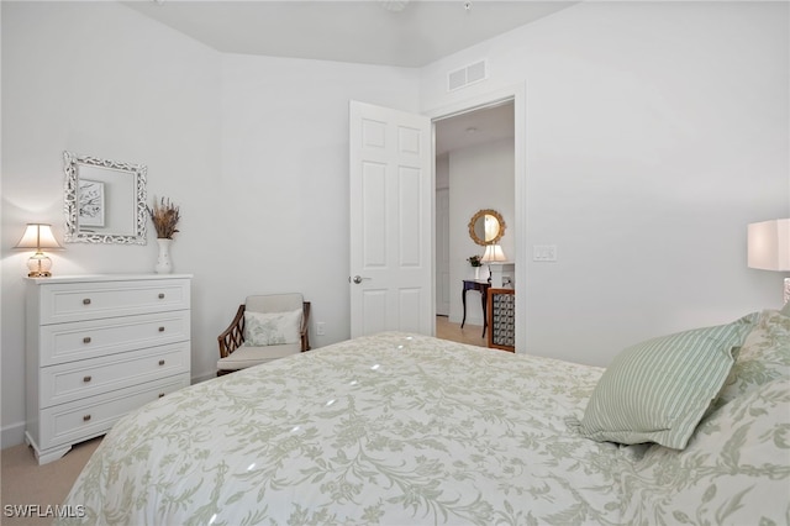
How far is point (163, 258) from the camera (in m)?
2.623
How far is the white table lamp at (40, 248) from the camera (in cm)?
204.1
